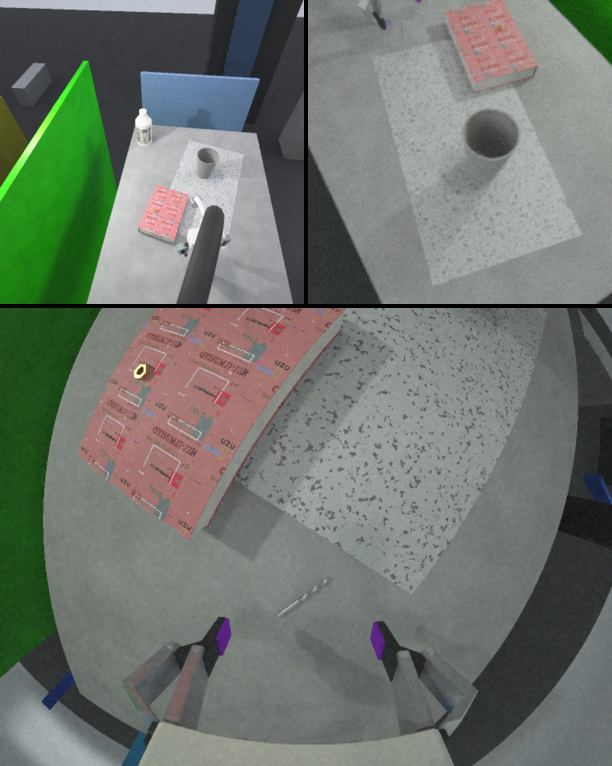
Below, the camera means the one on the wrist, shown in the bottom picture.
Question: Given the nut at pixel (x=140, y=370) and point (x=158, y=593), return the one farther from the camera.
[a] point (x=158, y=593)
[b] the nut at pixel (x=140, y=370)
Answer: a

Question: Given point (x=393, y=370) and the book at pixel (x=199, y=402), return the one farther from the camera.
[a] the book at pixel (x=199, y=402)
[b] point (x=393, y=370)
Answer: b

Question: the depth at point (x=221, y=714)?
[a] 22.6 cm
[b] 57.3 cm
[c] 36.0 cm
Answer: a

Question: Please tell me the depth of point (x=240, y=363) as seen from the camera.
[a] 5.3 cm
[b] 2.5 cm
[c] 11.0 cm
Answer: c

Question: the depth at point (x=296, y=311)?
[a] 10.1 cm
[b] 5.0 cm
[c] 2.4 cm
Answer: a

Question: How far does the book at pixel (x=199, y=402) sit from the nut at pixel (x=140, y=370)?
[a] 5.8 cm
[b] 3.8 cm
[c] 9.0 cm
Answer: a

